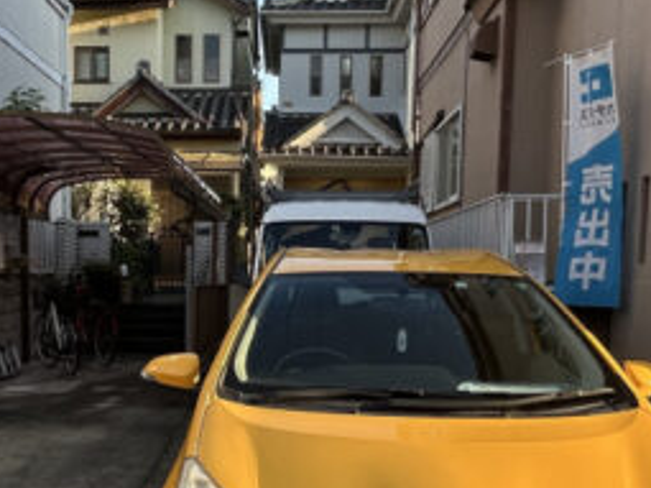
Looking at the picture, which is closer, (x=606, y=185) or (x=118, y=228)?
(x=606, y=185)

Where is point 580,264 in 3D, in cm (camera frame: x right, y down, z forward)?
(189, 19, 689)

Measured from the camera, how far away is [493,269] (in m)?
3.62

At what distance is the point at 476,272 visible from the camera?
3.57 metres

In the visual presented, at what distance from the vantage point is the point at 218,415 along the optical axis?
2.58 meters

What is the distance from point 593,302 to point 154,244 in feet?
37.4

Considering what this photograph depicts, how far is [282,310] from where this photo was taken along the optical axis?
3.26 m

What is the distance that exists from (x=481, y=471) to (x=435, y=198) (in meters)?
12.3

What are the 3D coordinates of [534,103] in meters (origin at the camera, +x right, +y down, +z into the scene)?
(2.02, -1.35, 9.19)

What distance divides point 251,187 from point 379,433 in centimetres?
1612

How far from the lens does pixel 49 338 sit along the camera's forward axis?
1090 cm

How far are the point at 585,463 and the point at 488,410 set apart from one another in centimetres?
37

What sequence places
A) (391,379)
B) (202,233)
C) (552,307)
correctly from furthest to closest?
1. (202,233)
2. (552,307)
3. (391,379)

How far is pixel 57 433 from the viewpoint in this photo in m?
6.77

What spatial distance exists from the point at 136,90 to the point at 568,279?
48.0 feet

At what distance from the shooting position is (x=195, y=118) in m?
19.2

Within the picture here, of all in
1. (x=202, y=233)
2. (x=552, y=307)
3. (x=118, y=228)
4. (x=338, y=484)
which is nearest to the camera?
(x=338, y=484)

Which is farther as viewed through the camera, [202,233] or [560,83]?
[202,233]

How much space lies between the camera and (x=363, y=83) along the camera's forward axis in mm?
25476

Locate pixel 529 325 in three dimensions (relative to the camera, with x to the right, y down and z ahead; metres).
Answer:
(0.74, 0.32, 3.33)

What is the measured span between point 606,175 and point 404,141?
13.0 meters

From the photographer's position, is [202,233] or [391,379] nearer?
[391,379]

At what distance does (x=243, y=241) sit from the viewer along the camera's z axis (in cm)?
1676
